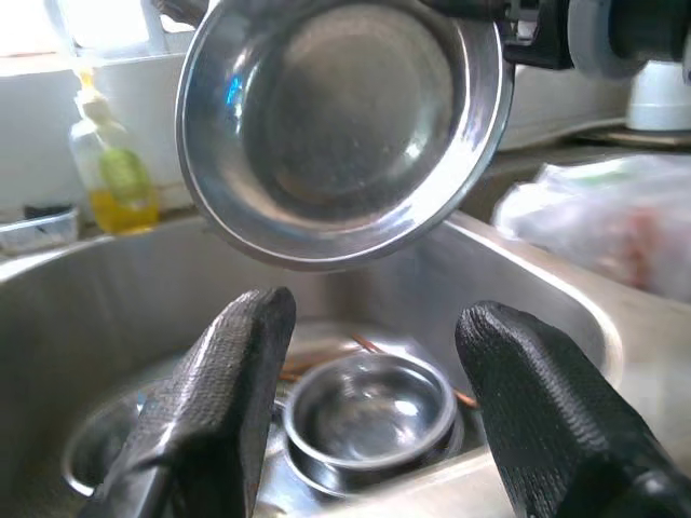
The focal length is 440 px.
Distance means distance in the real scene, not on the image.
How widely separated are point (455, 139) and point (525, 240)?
177mm

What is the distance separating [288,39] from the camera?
0.785ft

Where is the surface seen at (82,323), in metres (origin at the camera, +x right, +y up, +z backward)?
(-0.298, -0.070, -0.489)

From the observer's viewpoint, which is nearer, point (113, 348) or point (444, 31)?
point (444, 31)

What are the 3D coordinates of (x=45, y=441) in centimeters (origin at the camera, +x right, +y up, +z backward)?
(-29.4, -17.6, -42.4)

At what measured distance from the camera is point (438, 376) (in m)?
0.460

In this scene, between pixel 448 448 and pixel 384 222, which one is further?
pixel 448 448

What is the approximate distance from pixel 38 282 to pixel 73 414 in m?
0.145

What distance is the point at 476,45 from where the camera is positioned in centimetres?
18.8

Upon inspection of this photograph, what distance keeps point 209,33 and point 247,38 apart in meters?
0.020

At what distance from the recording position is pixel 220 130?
24.0cm

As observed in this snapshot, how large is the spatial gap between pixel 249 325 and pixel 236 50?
0.213 meters

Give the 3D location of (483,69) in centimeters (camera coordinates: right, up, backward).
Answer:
(5.8, 8.3, -18.9)

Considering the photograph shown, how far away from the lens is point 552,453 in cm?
6.4

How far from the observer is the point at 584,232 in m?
0.313

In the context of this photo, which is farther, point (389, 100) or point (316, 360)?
point (316, 360)

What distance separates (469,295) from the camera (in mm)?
414

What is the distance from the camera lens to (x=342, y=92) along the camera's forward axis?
0.767 ft

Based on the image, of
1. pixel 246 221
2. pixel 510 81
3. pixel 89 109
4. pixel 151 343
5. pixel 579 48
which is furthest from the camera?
pixel 151 343

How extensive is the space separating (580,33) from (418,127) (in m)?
0.097

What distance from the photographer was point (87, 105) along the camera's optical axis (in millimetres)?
479

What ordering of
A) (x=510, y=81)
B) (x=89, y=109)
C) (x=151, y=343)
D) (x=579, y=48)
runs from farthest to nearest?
(x=151, y=343)
(x=89, y=109)
(x=510, y=81)
(x=579, y=48)

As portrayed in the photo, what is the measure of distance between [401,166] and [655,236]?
20.8cm
